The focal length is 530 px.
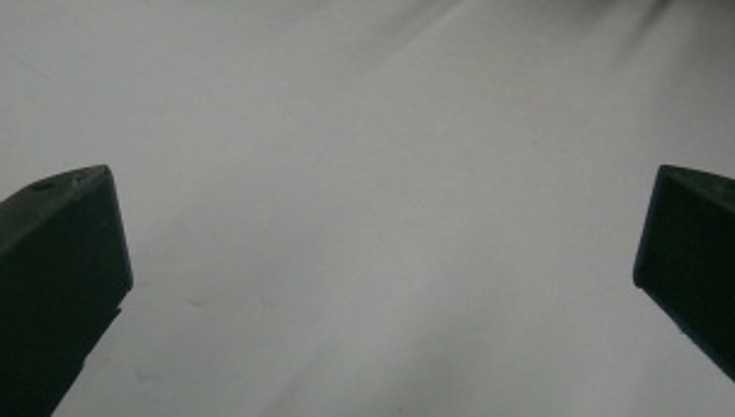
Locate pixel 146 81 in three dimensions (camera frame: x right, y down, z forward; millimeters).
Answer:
(-84, -48, 199)

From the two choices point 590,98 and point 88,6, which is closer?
point 88,6

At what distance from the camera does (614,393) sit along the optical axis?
0.156m

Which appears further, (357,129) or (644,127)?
(644,127)

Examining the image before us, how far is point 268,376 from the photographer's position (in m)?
0.140

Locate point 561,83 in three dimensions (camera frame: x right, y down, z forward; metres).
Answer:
(0.091, -0.058, 0.249)

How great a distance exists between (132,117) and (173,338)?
8.7 centimetres

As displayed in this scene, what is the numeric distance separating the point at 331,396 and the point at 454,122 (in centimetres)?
12.4

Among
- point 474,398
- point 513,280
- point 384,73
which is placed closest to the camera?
point 474,398

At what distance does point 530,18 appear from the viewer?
281 mm

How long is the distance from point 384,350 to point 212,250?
0.060 m

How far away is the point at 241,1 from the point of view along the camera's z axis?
24.2 centimetres

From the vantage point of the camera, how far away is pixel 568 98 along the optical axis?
0.796 feet

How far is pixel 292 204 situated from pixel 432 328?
0.201 ft

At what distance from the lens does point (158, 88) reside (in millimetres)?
198

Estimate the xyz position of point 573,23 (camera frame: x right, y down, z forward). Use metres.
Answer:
(0.110, -0.099, 0.285)

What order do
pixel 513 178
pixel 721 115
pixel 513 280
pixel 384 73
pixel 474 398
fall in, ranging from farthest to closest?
pixel 721 115
pixel 384 73
pixel 513 178
pixel 513 280
pixel 474 398

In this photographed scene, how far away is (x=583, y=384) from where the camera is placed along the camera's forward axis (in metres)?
0.156

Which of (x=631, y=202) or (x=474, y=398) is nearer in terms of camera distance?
(x=474, y=398)

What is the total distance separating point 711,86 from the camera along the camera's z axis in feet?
0.893

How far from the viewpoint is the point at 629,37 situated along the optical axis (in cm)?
28.7

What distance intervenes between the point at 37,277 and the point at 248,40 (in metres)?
0.182

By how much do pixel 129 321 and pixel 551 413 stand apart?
4.74 inches
